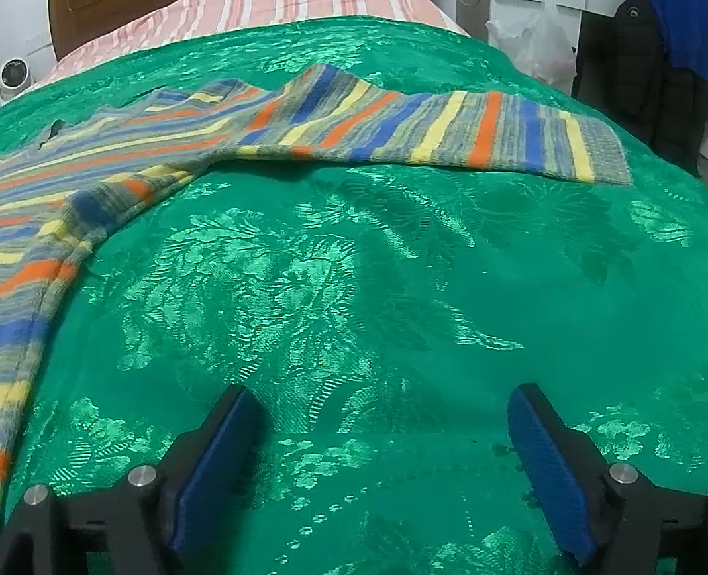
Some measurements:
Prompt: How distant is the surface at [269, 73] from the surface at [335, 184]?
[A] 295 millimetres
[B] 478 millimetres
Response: A

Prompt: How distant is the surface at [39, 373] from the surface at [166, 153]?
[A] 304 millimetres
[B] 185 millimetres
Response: B

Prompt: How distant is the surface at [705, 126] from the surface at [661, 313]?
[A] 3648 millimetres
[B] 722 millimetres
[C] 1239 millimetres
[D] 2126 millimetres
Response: D

